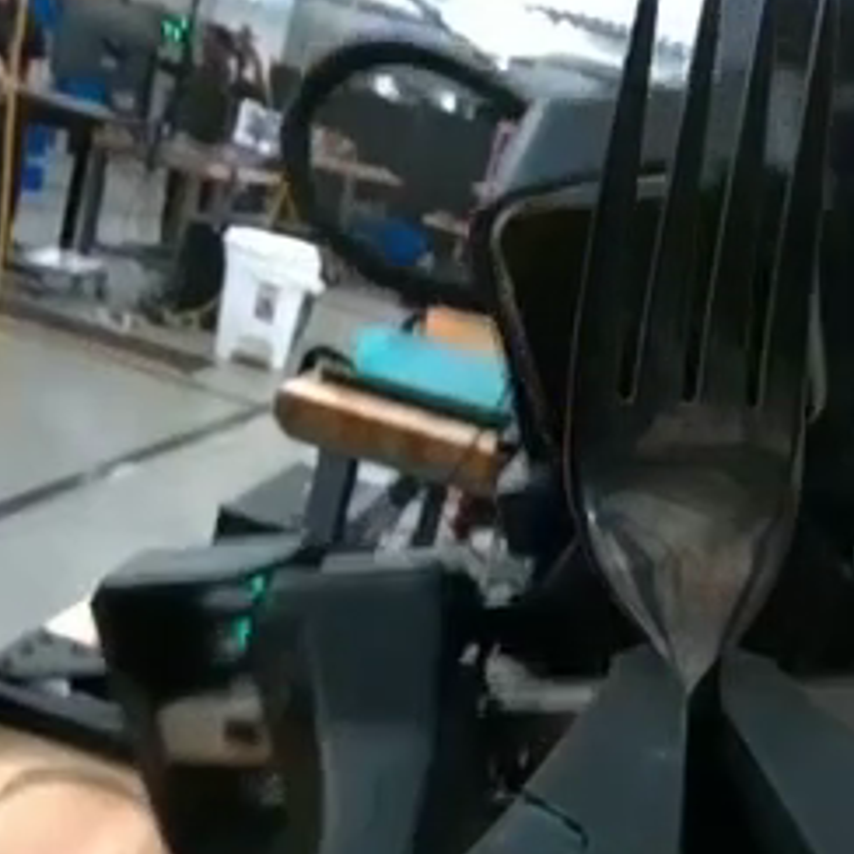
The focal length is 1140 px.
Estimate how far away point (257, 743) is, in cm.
17.8
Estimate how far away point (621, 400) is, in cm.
11.5
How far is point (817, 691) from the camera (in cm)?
16.5
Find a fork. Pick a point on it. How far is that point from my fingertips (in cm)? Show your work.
Where the fingertips would meet: pixel (693, 711), depth: about 11.0 cm
Fork: pixel (694, 334), depth: about 11.5 cm
Forward = object depth - fingertip depth = 11.5 - 11.0 = 0.5 cm
Right of the fingertips: about 0.1 cm
Down from the fingertips: about -3.7 cm
Total distance = sqrt(forward^2 + right^2 + down^2) = sqrt(0.5^2 + 0.1^2 + (-3.7)^2) = 3.7 cm
